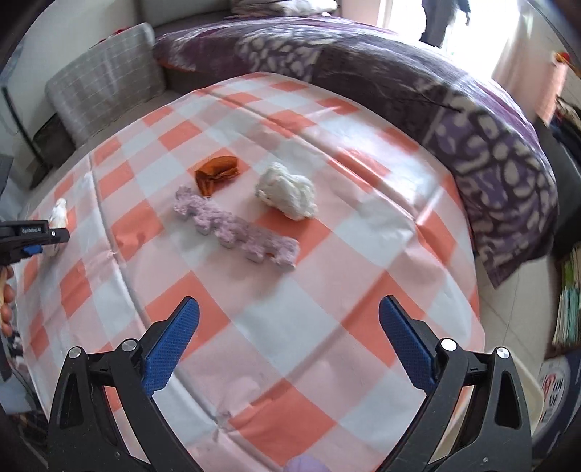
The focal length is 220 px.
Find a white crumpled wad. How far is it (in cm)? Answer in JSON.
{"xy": [287, 194], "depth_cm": 17.1}
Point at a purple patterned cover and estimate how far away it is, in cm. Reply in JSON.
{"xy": [436, 90], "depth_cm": 24.9}
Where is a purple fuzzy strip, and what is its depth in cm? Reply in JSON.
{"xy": [236, 228], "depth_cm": 18.2}
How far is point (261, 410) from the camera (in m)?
0.122
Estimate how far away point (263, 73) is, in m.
0.408
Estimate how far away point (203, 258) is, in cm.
18.0
